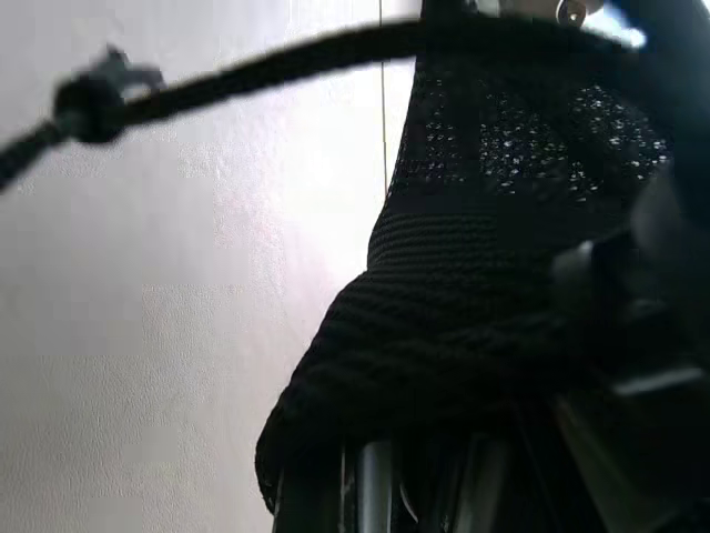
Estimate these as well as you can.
Prompt: What's the camera's distance to the spot at (474, 56)?
Response: I'd estimate 8.3 cm.

Prompt: More than 14 cm between the camera and the spot at (347, 391)?
Response: no

Prompt: From where this photo was taken, how far away is the spot at (411, 403)?
Response: Approximately 6.4 cm.

Prompt: Tell me how far into the scene the spot at (657, 71) sits, measured from the camera.
Response: 6.1 cm or so.

Prompt: If you measured straight from the spot at (347, 391) to the spot at (446, 403) with a ruler, what would you get?
Response: The distance is about 1.5 cm.

Prompt: How far off is the spot at (687, 366) from whoever took this picture?
Response: Roughly 5.1 cm.

